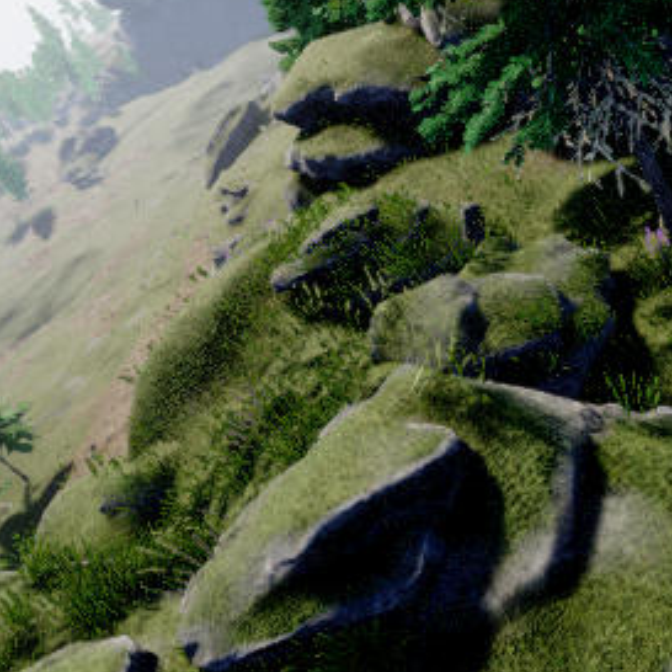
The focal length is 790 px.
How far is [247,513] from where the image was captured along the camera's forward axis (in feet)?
36.2

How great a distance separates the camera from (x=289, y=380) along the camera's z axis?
1461cm

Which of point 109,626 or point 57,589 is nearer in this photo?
point 109,626

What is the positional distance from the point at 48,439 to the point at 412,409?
51.5 m

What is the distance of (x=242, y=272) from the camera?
18474 millimetres

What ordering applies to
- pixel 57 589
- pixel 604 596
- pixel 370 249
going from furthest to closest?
1. pixel 370 249
2. pixel 57 589
3. pixel 604 596

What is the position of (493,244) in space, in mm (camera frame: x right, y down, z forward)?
(2954, -1701, 14321)

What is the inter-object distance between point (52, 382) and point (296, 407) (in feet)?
180

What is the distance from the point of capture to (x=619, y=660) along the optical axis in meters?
7.13

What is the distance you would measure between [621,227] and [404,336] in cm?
456

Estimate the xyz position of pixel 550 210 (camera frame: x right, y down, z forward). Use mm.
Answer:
(4447, -2589, 15656)

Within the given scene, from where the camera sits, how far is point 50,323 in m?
83.0

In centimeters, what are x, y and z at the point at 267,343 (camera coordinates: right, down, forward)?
(-127, 4, 1678)

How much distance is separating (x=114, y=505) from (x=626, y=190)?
11825mm

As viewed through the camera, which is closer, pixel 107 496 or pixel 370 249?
pixel 370 249

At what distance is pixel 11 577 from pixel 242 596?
7206mm

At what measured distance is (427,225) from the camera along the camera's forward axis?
16025 mm

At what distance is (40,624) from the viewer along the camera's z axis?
13.0 meters

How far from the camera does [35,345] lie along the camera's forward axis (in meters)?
79.8

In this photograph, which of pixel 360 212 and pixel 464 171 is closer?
pixel 360 212

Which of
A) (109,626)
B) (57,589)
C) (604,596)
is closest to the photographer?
(604,596)

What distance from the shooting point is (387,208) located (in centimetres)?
1581

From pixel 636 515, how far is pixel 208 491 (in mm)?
7778
